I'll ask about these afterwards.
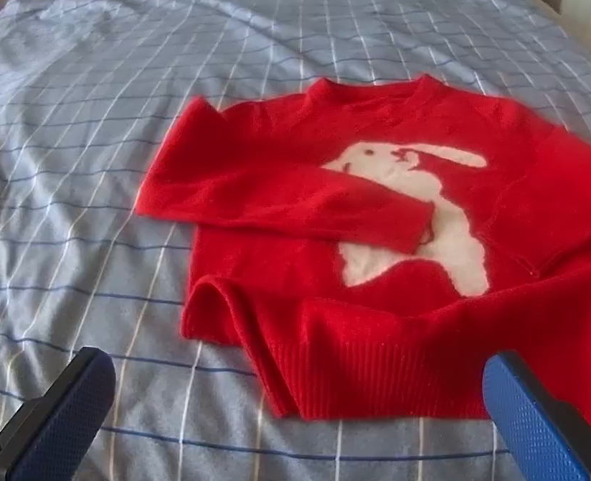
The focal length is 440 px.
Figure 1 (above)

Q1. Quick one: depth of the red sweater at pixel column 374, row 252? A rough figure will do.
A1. 33 centimeters, roughly.

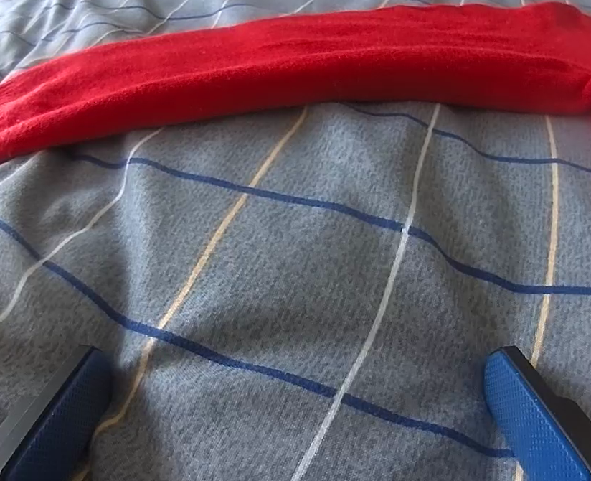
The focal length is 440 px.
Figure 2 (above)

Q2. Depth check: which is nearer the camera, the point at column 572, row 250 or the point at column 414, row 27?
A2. The point at column 572, row 250 is closest.

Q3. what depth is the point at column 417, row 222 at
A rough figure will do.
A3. The camera is 12 centimeters from the point at column 417, row 222.

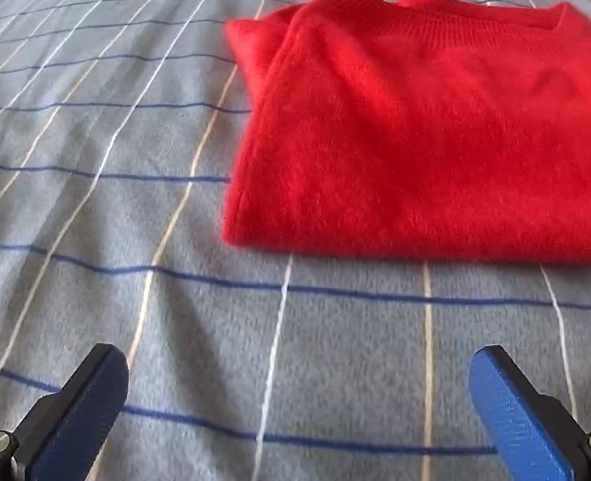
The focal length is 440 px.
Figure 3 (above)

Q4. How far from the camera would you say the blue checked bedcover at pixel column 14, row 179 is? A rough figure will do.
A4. Approximately 19 centimeters.

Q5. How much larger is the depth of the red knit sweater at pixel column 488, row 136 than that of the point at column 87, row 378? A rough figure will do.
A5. It's 9 centimeters deeper.

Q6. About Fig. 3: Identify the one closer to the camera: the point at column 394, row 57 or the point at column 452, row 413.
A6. The point at column 452, row 413, I think.

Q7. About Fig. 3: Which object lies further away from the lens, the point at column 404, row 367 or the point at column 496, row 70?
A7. Looks like the point at column 496, row 70.

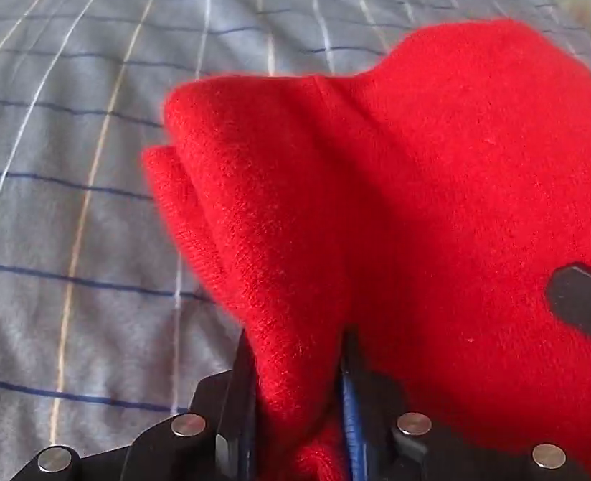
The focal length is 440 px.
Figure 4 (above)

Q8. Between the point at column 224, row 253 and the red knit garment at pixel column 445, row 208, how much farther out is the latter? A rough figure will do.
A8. About 4 centimeters.

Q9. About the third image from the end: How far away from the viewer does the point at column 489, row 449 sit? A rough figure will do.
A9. Approximately 8 centimeters.

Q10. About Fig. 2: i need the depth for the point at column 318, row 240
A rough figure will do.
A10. It's roughly 11 centimeters from the lens.

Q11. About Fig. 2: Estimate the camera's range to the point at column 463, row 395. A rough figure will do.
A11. Close to 9 centimeters.

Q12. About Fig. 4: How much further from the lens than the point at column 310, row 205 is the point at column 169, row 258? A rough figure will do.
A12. 8 centimeters, approximately.

